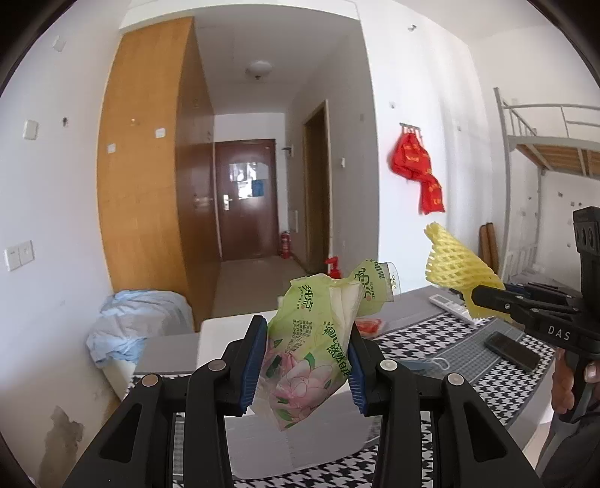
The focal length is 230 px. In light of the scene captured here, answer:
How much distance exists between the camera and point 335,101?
1.728 m

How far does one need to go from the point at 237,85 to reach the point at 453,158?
2.579m

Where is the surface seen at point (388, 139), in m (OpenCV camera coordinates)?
(0.583, -0.820, 1.324)

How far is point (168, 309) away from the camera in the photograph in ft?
3.682

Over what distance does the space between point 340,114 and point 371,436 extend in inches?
83.28

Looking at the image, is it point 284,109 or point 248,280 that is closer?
point 248,280

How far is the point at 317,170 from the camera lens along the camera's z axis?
2.711 metres

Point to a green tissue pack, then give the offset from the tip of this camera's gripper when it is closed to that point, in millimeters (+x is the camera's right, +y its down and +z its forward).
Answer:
(311, 338), offset (5, -2, -35)

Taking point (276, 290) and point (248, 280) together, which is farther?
point (248, 280)

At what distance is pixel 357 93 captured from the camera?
1.375m

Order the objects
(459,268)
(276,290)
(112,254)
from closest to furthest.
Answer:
(459,268), (112,254), (276,290)

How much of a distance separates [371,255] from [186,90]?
1818 millimetres

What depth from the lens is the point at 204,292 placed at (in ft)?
6.056

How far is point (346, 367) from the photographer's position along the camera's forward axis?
90 mm

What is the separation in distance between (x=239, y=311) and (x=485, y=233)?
2645 mm

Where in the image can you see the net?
(454,263)

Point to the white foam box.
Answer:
[240,334]

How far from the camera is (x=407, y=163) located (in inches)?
50.35

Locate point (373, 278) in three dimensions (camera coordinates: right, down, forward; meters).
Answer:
(0.035, 0.008, 0.109)

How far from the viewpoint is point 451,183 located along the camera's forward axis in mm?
1571
